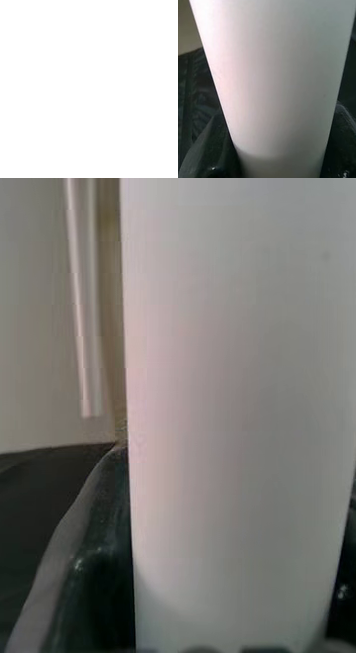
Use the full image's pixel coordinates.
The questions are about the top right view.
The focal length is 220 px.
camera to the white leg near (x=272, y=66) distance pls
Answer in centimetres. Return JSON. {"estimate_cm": 4.9}
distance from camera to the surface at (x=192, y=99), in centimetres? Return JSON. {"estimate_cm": 39.4}
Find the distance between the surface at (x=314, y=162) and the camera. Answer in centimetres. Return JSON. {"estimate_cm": 6.7}
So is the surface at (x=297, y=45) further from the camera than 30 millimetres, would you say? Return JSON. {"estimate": true}
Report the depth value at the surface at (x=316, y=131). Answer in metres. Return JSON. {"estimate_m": 0.059}
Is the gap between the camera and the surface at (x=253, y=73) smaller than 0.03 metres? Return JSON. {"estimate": false}
